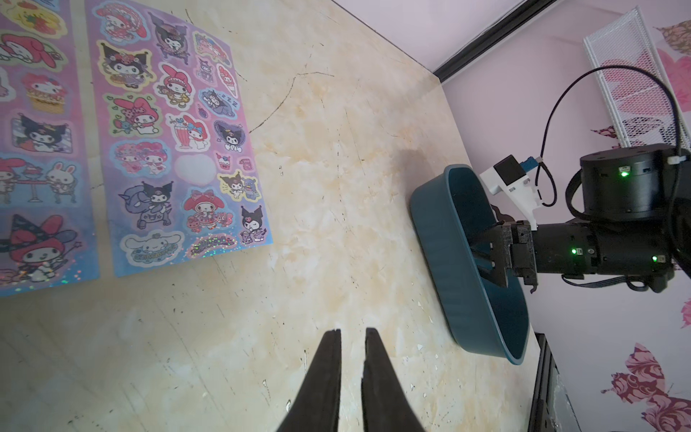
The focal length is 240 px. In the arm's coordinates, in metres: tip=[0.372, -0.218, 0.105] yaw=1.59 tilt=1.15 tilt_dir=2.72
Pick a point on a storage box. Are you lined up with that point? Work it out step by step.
Storage box: pixel (437, 232)
Spot straight below the gripper: (251, 346)
Gap right in the picture ~ 0.204 m
Gap up in the picture ~ 0.120 m
Picture right, in the arm's axes = (cos(yaw), sin(yaw)) = (cos(1.59), sin(1.59)) = (-0.019, 1.000)
Picture up, in the arm's axes = (-sin(yaw), cos(yaw)) = (-1.000, -0.019)
Move = gap right * picture right + gap up * picture up = 0.204 * (-0.019, 1.000) + 0.120 * (-1.000, -0.019) = (-0.124, 0.202) m
Target = tip + move = (0.372, -0.218) + (-0.124, 0.202) = (0.248, -0.016) m
Length of the move = sqrt((-0.124)**2 + 0.202**2) = 0.237 m
Lined up (within 0.02 m)? 0.237 >= 0.02, so no
